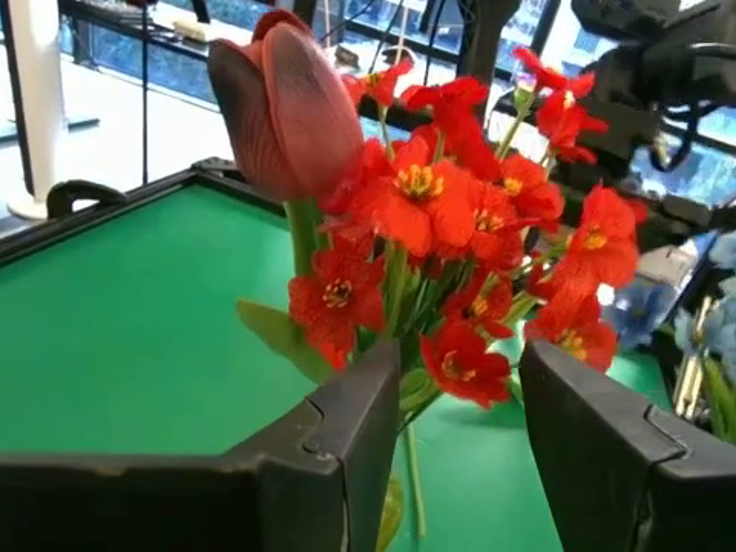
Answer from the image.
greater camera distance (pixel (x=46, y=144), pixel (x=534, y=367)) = pixel (x=46, y=144)
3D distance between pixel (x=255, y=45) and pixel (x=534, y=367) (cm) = 10.0
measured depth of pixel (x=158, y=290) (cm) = 54.8
